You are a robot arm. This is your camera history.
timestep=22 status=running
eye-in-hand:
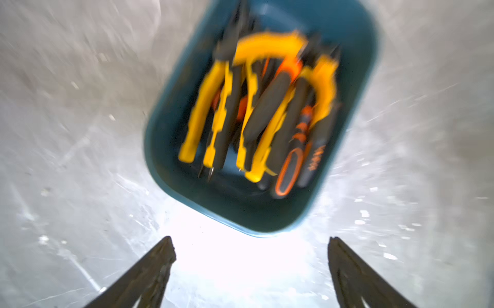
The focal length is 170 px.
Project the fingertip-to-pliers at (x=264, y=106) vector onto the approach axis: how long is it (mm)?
92 mm
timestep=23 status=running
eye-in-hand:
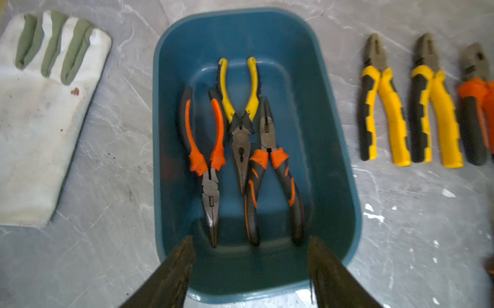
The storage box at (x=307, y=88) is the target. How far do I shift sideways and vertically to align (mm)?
right 66 mm and up 58 mm
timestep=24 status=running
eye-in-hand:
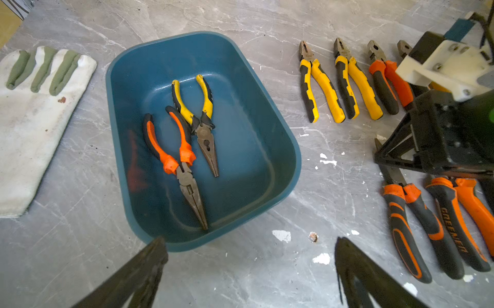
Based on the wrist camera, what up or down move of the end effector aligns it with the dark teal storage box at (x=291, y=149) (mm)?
up 6 mm
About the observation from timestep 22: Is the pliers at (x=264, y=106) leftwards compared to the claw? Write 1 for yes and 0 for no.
0
